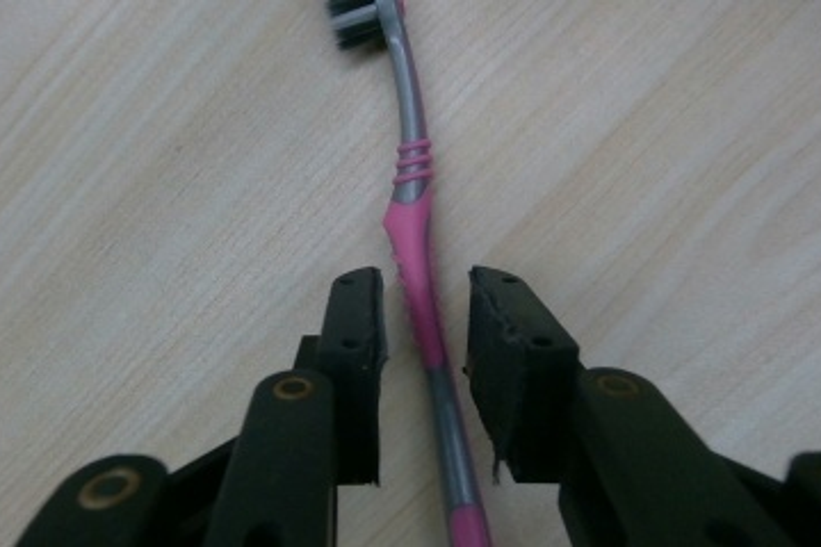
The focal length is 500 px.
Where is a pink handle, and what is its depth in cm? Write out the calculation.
Position in the image: (407, 215)
Edge pixels: (406, 203), (420, 348)
Size in pixels = sqrt((420 - 406)^2 + (348 - 203)^2) = 146 px
Actual size: about 3.4 cm
Distance = focal length * actual size / size in pixels = 500 * 3.4 / 146 = 11.6 cm
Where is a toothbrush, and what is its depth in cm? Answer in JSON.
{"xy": [366, 28], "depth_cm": 11.9}
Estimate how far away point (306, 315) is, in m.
0.125
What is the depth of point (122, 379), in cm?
13.0
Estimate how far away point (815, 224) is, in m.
0.113
